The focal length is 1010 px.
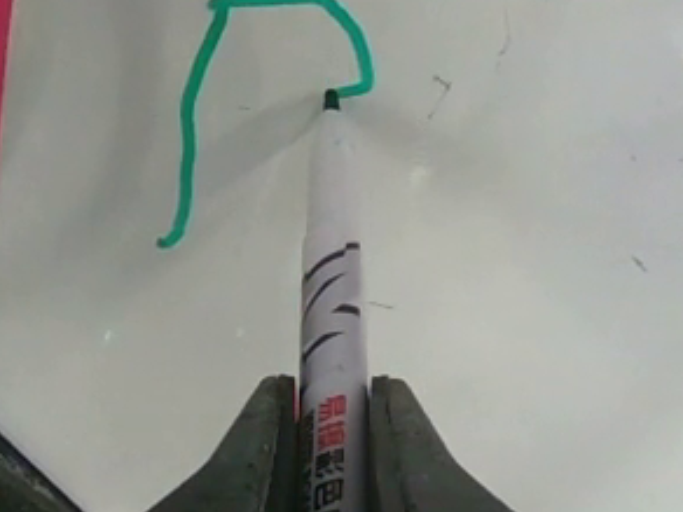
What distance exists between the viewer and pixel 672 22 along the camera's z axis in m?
0.17

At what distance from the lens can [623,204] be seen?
192mm

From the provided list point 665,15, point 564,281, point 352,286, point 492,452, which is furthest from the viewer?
point 492,452

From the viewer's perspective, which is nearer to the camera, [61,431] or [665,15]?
[665,15]

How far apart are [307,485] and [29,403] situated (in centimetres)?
13.9

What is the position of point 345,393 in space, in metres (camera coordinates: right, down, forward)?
(0.000, 0.018, 0.130)

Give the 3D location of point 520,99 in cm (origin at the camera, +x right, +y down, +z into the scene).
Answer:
(3.2, -2.8, 18.1)

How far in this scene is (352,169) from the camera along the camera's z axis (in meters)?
0.17

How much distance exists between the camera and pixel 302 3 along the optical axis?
0.570ft

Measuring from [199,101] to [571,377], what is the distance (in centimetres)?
9.8

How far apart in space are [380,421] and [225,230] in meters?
0.09

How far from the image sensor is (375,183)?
193mm

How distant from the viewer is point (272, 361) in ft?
0.72

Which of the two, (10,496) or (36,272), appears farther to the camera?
(10,496)

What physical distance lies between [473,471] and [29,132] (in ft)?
0.41

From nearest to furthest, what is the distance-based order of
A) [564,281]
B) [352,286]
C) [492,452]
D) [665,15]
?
1. [352,286]
2. [665,15]
3. [564,281]
4. [492,452]

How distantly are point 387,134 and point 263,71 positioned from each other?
0.083 feet

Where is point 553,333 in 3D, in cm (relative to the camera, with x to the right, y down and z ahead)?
(4.4, 1.6, 21.0)

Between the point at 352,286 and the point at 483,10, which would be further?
the point at 483,10

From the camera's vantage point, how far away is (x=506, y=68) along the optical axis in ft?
0.58

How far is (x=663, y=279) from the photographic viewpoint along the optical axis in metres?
0.20

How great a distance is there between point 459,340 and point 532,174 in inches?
1.66

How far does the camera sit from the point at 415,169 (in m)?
0.19
